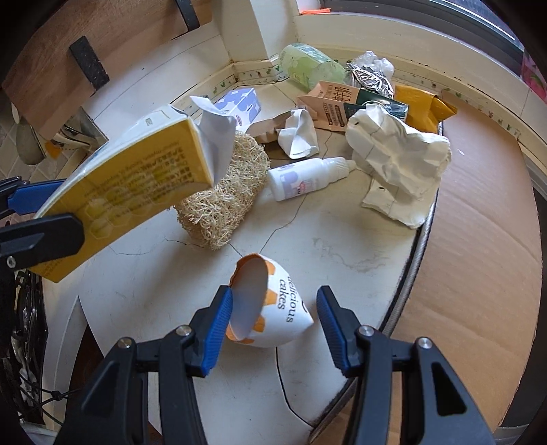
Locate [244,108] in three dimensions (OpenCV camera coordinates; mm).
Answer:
(-34, -145, 209)

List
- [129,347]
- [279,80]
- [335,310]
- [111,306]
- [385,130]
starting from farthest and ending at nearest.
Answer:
[279,80] → [111,306] → [385,130] → [335,310] → [129,347]

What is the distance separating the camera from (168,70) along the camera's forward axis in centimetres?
21.5

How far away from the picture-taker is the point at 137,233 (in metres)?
0.192

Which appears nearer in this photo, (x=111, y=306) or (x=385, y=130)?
(x=385, y=130)

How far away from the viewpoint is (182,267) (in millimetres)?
160

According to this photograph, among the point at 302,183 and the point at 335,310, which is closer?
the point at 335,310

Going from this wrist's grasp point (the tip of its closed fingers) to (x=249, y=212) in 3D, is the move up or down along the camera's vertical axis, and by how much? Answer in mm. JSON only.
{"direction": "up", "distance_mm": 55}

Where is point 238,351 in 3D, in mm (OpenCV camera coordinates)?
(-24, 76, 121)

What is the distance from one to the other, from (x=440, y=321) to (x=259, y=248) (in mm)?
136

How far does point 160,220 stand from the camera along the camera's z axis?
19.0 centimetres

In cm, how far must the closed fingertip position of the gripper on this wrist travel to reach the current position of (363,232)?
7.4

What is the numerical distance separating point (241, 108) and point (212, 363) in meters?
0.234

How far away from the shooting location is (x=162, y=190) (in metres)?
0.078

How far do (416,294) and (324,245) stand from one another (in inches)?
2.81

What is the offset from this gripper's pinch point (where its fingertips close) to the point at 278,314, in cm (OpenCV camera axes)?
(0.1, 0.0, -3.7)

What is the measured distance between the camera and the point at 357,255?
13.3 cm

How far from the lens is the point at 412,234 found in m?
0.129

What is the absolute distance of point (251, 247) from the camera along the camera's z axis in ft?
0.505

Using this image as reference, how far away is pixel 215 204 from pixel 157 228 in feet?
0.325

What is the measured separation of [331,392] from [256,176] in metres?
0.154

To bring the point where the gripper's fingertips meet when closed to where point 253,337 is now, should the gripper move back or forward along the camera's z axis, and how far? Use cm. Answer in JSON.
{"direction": "back", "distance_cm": 3.7}

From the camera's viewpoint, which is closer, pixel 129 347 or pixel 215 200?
pixel 129 347

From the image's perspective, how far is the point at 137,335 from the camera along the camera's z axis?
140 millimetres

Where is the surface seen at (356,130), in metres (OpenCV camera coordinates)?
(0.055, -0.070, 0.121)

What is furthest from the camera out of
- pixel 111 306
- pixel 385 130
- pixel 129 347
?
pixel 111 306

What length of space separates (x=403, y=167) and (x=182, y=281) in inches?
7.19
